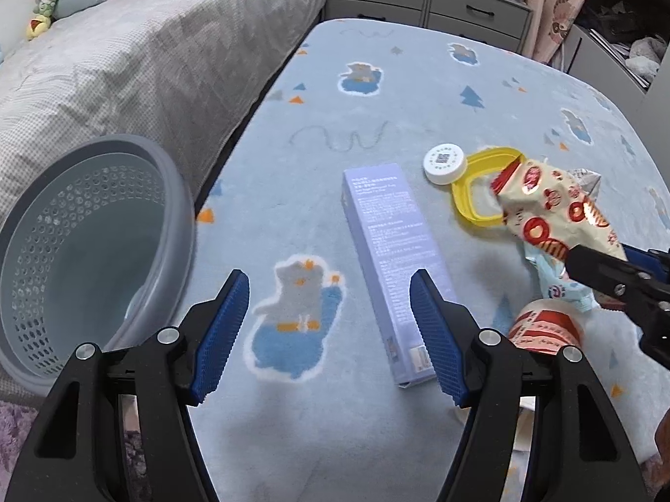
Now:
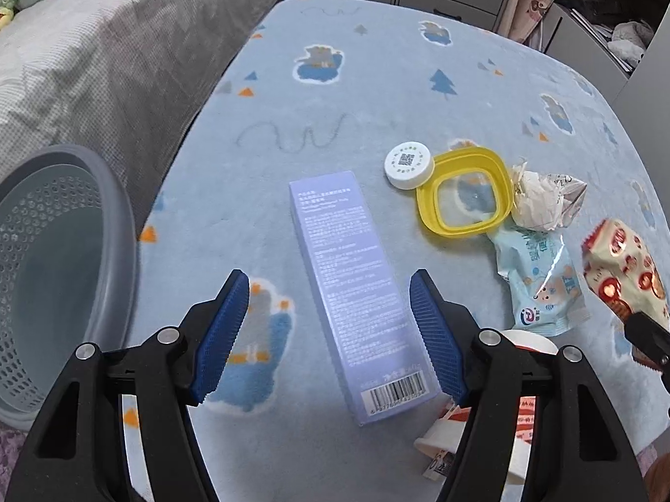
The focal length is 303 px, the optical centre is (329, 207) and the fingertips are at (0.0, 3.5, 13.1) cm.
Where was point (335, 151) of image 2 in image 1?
[379, 152]
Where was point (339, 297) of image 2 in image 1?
[390, 264]
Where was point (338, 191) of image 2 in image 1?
[387, 178]
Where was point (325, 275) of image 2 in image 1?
[377, 245]
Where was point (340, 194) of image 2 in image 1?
[388, 181]
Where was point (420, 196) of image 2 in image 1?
[455, 190]
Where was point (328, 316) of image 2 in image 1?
[380, 281]
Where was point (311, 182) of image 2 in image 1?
[363, 171]
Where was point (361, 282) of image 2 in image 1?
[409, 252]
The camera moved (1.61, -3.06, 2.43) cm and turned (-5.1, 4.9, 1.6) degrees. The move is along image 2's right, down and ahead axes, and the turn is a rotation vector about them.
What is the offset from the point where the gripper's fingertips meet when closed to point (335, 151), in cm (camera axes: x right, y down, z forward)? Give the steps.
Same point in image 1: (379, 152)
Lens distortion: small
Without the rotation = (379, 152) rotated by (5.1, -4.9, -1.6) degrees = (351, 123)
Disparity in y = 123 − 151 = -28 px
Pixels from centre = 123 − 207 = -84 px
Depth = (focal length × move down − pixels from centre × move ahead) ÷ disparity = (303 × (-3.06) − (-84) × 2.43) ÷ (-28) = (-927.18 − (-204.12)) ÷ (-28) = -723.06 ÷ (-28) = 25.8 cm
Right of the camera = (x − centre x) × depth ÷ focal length = (335 − 329) × 25.8 ÷ 303 = 0.5 cm
Down from the camera = (y − centre y) × depth ÷ focal length = (151 − 207) × 25.8 ÷ 303 = -4.8 cm
Offset = (right, down, depth) − fingertips = (0.5, -4.8, 25.8) − (0.0, 3.5, 13.1) = (0.5, -8.3, 12.7) cm
Would closing now pinch that exact spot? no
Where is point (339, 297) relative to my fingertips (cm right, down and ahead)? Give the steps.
Same point in image 1: (390, 264)
Lens distortion: small
Without the rotation = (390, 264) rotated by (5.1, -4.9, -1.6) degrees = (364, 235)
Disparity in y = 235 − 297 = -62 px
Pixels from centre = 235 − 207 = 28 px
Depth = (focal length × move down − pixels from centre × move ahead) ÷ disparity = (303 × (-3.06) − 28 × 2.43) ÷ (-62) = (-927.18 − 68.04) ÷ (-62) = -995.22 ÷ (-62) = 16.1 cm
Right of the camera ≈ 0.6 cm
Down from the camera ≈ 4.9 cm
Offset = (right, down, depth) − fingertips = (0.6, 4.9, 16.1) − (0.0, 3.5, 13.1) = (0.6, 1.4, 3.0) cm
Would closing now pinch that exact spot? no
